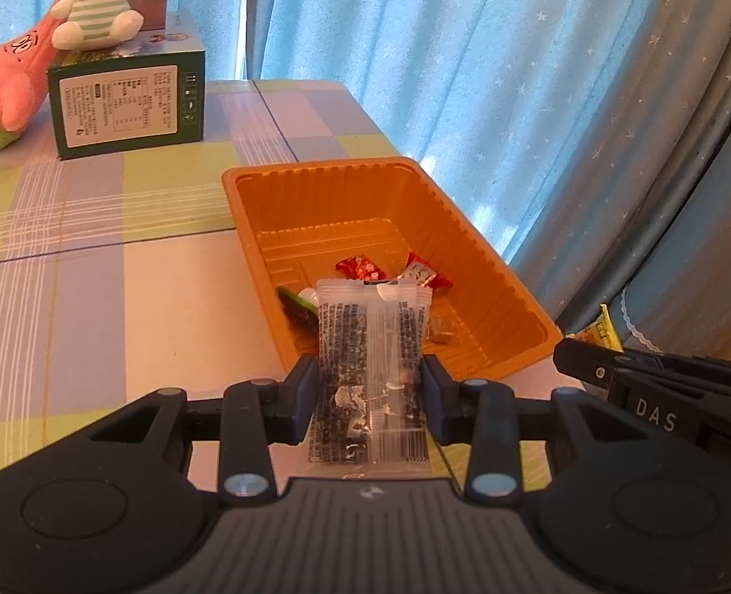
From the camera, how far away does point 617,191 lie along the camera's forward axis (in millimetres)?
1018

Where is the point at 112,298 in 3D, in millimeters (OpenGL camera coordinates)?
(-220, -6, -324)

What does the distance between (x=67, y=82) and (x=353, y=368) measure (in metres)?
0.480

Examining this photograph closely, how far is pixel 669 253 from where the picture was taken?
3.141 ft

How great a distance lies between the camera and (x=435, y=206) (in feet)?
1.370

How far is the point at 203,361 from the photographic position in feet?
1.024

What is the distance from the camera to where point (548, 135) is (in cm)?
85.7

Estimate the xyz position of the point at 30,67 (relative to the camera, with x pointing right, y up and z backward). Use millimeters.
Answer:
(-464, 299, -380)

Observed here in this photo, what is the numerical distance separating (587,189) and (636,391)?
114.3cm

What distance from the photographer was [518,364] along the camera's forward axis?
0.294m

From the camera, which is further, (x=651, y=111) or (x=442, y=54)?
(x=651, y=111)

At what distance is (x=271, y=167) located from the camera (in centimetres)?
39.0

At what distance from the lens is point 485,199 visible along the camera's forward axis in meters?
1.007

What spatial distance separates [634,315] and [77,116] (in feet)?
4.417

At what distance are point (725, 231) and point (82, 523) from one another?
1180 millimetres

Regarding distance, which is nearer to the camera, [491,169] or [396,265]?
[396,265]

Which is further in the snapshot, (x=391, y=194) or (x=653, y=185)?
(x=653, y=185)
